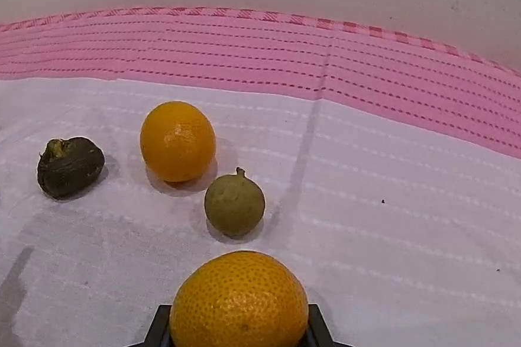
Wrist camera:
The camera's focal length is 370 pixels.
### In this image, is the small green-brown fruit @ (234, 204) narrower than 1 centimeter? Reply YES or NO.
NO

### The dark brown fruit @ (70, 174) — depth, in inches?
6.3 inches

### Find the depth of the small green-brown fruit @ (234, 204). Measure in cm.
14.0 centimeters

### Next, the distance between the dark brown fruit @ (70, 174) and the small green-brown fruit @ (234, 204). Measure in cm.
8.2 centimeters

